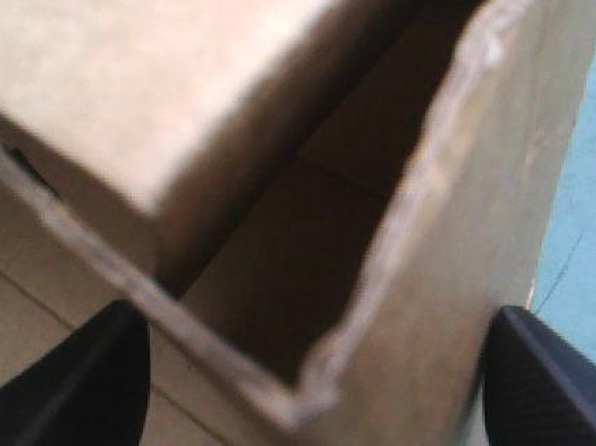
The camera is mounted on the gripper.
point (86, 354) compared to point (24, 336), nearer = point (86, 354)
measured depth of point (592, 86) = 10 inches
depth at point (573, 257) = 9 inches
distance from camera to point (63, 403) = 3 inches
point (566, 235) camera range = 9 inches
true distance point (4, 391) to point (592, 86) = 9 inches
